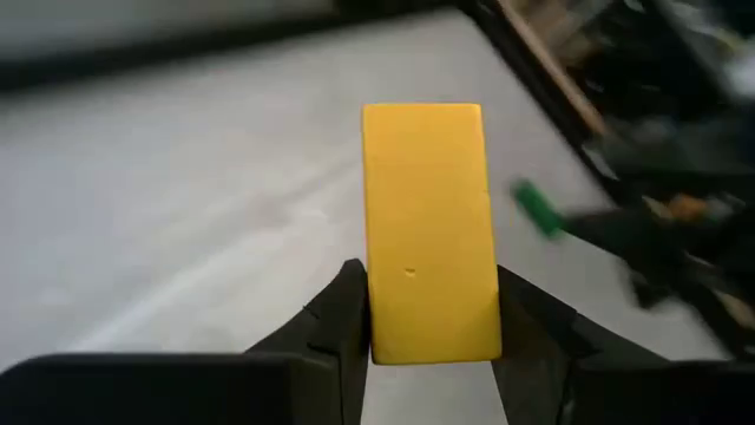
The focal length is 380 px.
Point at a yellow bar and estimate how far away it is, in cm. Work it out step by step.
Position in the image: (428, 230)
Edge pixels: (422, 104), (437, 362)
Apparent size = √((437 − 422)² + (362 − 104)²) = 258 px
Real size ≈ 6.2 cm
Distance = focal length × real size ÷ apparent size = 380 × 6.2 ÷ 258 = 9.1 cm
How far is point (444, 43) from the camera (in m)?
0.503
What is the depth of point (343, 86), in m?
0.365
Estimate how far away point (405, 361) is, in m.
0.083
